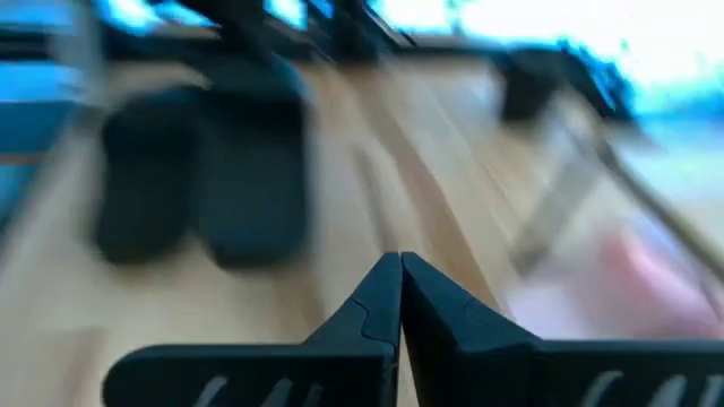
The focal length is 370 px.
Input: What's the distance from my viewpoint to the spot at x=27, y=260? In inches, please. Leave out the unit.
Output: 11.5
Input: Is the spot at x=50, y=287 in front of the spot at x=72, y=51, as seen from the camera? Answer yes or no.
Output: yes
Input: Depth-wise, which is further back, the spot at x=181, y=257 or the spot at x=442, y=202?
Output: spot at x=442, y=202
Input: If you measured from the camera, would the spot at x=380, y=295 or the spot at x=318, y=319 be closer?
Output: spot at x=380, y=295
Input: How far does the spot at x=50, y=287 sit from the spot at x=27, y=260? In inches, please. Leave out the unit.
Output: 1.5
